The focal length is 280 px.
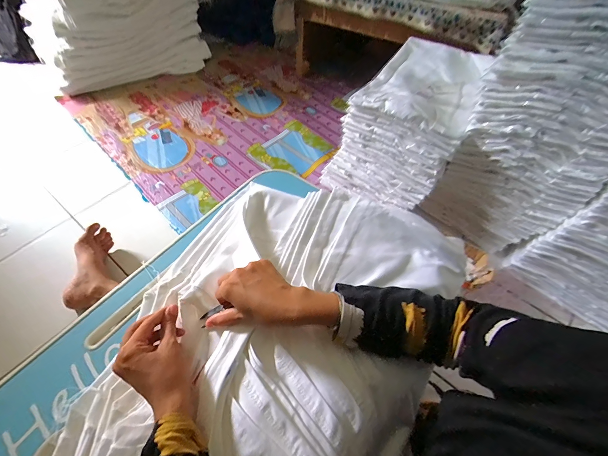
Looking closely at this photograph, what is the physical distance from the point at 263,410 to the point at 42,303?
2.334ft

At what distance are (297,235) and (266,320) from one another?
0.526 ft

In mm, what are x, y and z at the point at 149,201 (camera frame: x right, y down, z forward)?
(-470, -80, 863)

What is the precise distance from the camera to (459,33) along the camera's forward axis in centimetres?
88.7

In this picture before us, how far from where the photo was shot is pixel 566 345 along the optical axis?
0.895 ft

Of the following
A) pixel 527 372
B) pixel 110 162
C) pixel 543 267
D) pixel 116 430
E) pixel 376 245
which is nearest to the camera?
pixel 527 372

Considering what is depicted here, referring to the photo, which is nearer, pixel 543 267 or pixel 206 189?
pixel 543 267

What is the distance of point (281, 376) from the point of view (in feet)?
1.161

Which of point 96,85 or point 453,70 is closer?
point 453,70

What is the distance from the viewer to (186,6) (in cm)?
122.2

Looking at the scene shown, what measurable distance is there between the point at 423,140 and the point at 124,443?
2.314ft

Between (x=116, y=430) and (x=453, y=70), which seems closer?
(x=116, y=430)

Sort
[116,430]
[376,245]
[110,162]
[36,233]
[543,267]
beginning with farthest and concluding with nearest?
[110,162]
[36,233]
[543,267]
[376,245]
[116,430]

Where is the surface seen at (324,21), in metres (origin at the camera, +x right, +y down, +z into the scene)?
(0.077, -0.784, 1.083)

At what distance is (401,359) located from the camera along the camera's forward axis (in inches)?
14.54

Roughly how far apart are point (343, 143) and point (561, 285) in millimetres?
636

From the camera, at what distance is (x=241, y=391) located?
33.6cm

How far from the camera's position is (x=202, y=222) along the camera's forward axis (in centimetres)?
52.4

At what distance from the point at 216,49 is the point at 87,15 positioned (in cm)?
50.1

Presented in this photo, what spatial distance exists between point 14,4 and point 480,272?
6.227 feet

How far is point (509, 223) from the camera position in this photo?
685 millimetres

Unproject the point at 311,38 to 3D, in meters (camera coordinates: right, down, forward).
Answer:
(0.030, -0.804, 1.204)

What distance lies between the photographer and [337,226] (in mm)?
475
